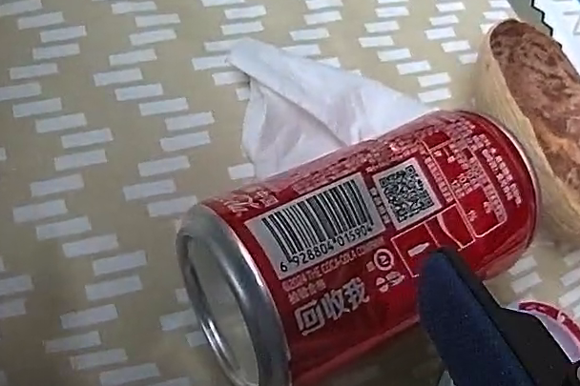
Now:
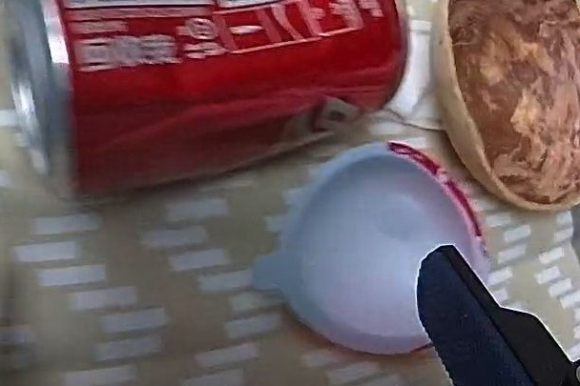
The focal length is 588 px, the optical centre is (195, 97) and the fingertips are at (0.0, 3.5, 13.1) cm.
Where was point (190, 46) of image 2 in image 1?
[378, 280]
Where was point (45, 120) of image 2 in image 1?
[245, 353]
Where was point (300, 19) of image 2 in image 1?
[459, 225]
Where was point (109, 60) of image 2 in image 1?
[319, 320]
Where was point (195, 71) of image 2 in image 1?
[383, 303]
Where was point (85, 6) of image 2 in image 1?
[293, 273]
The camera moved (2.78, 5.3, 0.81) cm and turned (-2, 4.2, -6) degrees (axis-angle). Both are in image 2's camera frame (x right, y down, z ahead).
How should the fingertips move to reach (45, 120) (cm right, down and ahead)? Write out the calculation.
Match in image 1: (245, 353)
Lens distortion: too large to triangulate
Depth by eye ≈ 11.5 cm
Right of the camera = (x − centre x) × depth / focal length = (45 − 195) × 11.5 / 588 = -2.9 cm
Down from the camera = (y − centre y) × depth / focal length = (120 − 97) × 11.5 / 588 = 0.4 cm
Offset = (right, down, depth) − fingertips = (-2.9, 0.4, 11.5) − (0.0, 3.5, 13.1) = (-2.9, -3.1, -1.6) cm
If I closed now, would that point be between the fingertips? no
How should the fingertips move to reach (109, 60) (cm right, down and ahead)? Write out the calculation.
Match in image 1: (319, 320)
Lens distortion: noticeable, but triangulation still works here
With the camera's turn undone = (319, 320) rotated by (2, -4.2, 6) degrees = (251, 304)
Shift in y = 304 − 60 = 244 px
Pixels from centre = 304 − 97 = 207 px
Depth = (focal length × move down − pixels from centre × move ahead) / shift = (588 × 5.3 − 207 × 0.81) / 244 = (3116.4 − 167.67) / 244 = 2948.73 / 244 = 12.1 cm
Right of the camera = (x − centre x) × depth / focal length = (109 − 195) × 12.1 / 588 = -1.8 cm
Down from the camera = (y − centre y) × depth / focal length = (60 − 97) × 12.1 / 588 = -0.8 cm
Offset = (right, down, depth) − fingertips = (-1.8, -0.8, 12.1) − (0.0, 3.5, 13.1) = (-1.8, -4.3, -1.0) cm
If I closed now, would that point be between the fingertips? no
